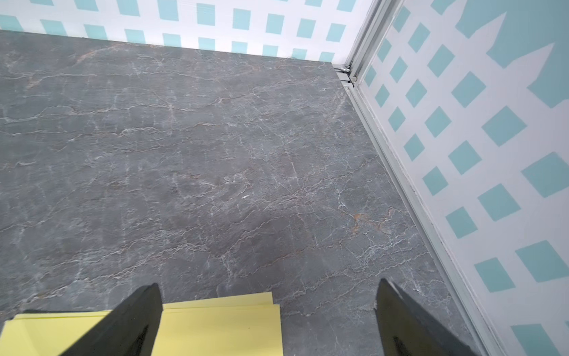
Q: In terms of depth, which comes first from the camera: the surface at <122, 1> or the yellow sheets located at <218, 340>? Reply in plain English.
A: The yellow sheets located at <218, 340>, by the look of it.
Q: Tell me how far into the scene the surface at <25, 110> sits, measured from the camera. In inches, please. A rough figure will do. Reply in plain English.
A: The depth is 9 in.
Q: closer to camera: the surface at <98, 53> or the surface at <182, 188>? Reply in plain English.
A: The surface at <182, 188>, I think.
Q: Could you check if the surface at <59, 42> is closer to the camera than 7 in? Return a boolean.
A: False
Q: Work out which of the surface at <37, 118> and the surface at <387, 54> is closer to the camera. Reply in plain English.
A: Closer: the surface at <37, 118>
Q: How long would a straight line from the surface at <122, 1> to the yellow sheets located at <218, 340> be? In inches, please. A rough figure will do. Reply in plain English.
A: Around 18 in, point to point.
